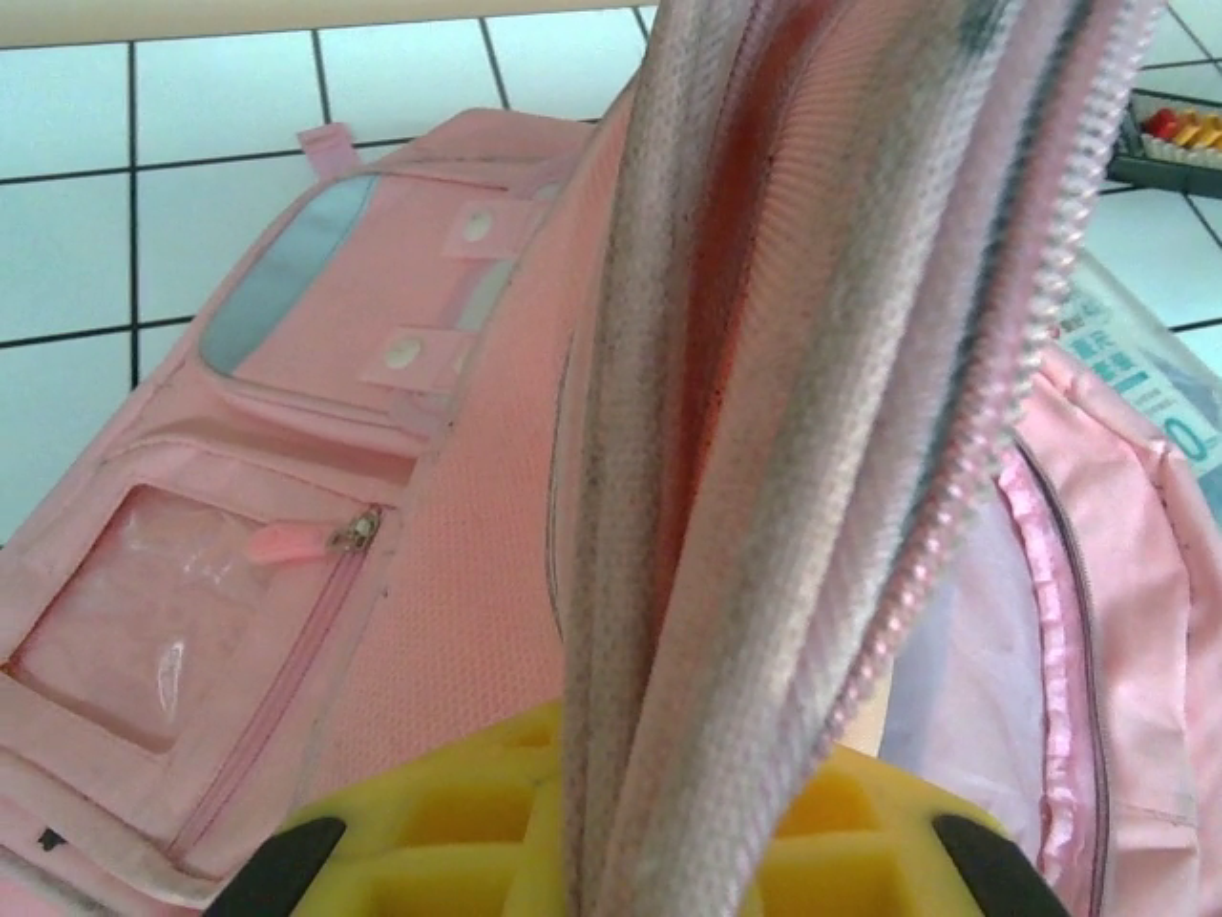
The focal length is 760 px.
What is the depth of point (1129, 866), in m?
0.236
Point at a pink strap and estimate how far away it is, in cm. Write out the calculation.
Position in the image: (329, 148)
Opposite edges: (308, 158), (352, 143)
Size in the image = √((352 − 308)² + (158 − 143)²) = 46 px
True size ≈ 2.4 cm
Distance = focal length × true size / size in the image = 760 × 2.4 / 46 = 39.7 cm
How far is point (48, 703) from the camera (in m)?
0.244
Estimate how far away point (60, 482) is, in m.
0.285
